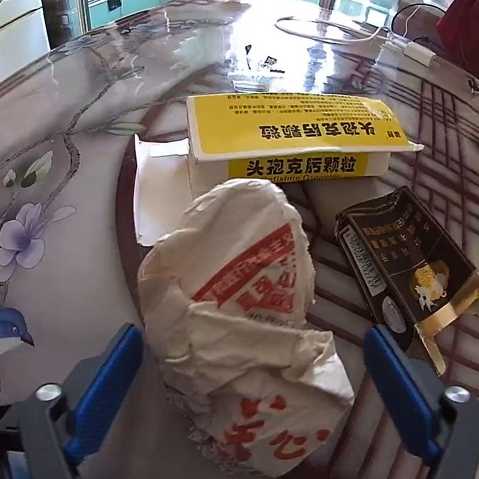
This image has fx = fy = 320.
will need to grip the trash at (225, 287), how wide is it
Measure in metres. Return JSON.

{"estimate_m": 0.041}

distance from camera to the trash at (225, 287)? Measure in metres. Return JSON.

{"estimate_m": 0.076}

